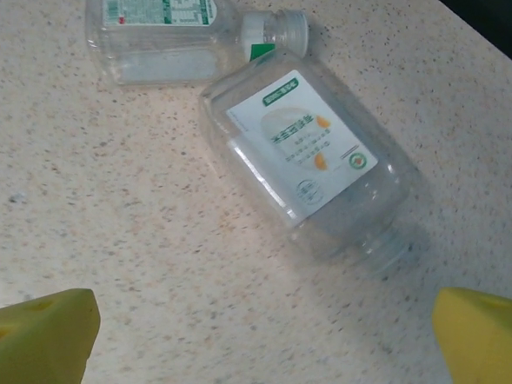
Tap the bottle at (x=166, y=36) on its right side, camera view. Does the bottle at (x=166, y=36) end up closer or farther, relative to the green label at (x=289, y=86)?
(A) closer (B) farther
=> B
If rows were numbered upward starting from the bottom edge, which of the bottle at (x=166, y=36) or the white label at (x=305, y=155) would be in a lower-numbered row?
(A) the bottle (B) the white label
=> B
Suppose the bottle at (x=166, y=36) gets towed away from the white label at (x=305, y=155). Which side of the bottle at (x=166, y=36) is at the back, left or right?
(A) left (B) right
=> B
